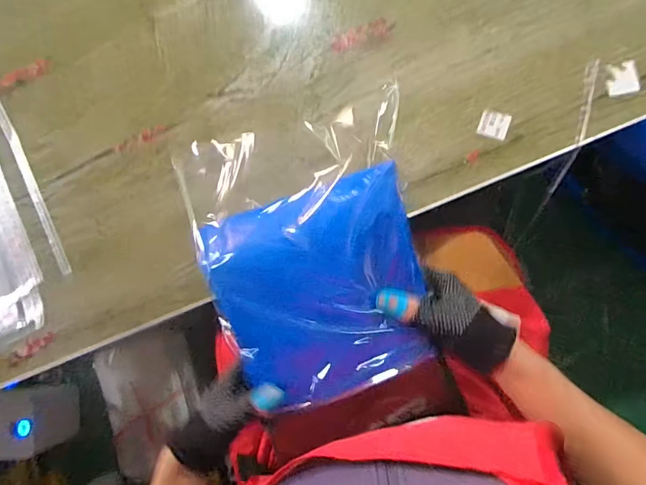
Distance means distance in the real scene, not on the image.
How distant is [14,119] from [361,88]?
44.8 centimetres

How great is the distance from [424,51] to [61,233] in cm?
48.2

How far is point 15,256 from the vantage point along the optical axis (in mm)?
524

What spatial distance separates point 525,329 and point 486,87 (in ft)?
0.939

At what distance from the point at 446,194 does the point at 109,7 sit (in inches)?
18.85

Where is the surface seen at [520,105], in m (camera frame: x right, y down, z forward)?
(0.213, -0.147, 0.470)

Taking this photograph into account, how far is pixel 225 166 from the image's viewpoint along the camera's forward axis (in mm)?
417

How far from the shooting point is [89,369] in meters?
0.955

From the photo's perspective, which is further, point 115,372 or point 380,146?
point 115,372

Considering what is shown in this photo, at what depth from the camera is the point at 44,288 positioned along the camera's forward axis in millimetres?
521

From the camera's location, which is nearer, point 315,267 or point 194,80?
point 315,267

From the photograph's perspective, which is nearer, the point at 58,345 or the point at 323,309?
the point at 323,309

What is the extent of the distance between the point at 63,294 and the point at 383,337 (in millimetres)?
385

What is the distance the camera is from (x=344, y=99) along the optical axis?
50.0 centimetres

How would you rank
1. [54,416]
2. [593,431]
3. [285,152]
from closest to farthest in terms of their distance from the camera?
[593,431], [285,152], [54,416]

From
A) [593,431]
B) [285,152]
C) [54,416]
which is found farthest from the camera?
[54,416]

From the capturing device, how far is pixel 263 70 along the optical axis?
517mm

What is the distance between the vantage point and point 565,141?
0.455 m

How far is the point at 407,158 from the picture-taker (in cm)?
47.8

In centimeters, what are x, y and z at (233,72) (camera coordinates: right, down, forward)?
(-10.7, -20.4, 51.9)

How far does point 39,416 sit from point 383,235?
2.916ft

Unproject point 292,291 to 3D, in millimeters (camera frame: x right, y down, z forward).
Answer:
(-27, 45, 393)

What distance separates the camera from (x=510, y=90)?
1.547 ft
